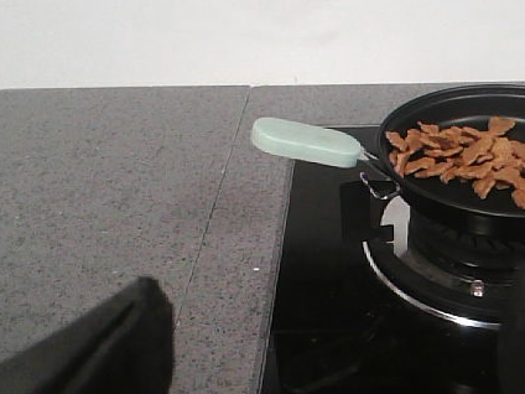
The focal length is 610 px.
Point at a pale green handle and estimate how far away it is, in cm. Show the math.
Pixel: (285, 138)
Endpoints: (251, 131), (363, 154)
Span in the image = sqrt((363 - 251)^2 + (154 - 131)^2) = 114 px
True span ≈ 6.6 cm
Depth = focal length * true span / span in the image = 610 * 6.6 / 114 = 35.3 cm
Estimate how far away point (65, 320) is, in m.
0.39
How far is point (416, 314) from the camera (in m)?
0.38
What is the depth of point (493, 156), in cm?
39.4
